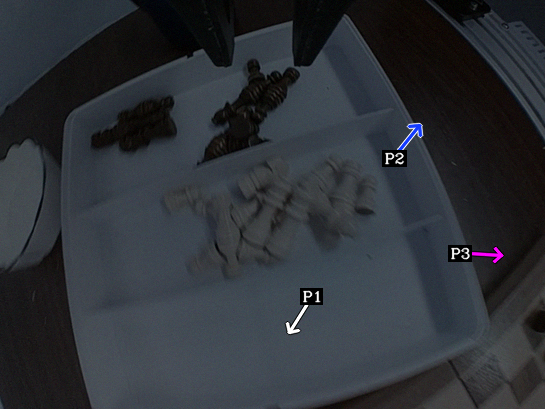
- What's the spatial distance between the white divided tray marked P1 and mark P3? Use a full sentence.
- The distance from the white divided tray marked P1 to mark P3 is 17.5 centimeters.
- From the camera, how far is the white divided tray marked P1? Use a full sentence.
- The range from the camera to the white divided tray marked P1 is 18.3 centimeters.
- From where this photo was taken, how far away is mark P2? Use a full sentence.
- The image puts mark P2 at a depth of 20.9 centimeters.
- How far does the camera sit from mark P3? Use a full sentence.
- Mark P3 appears at a camera distance of 17.3 centimeters.
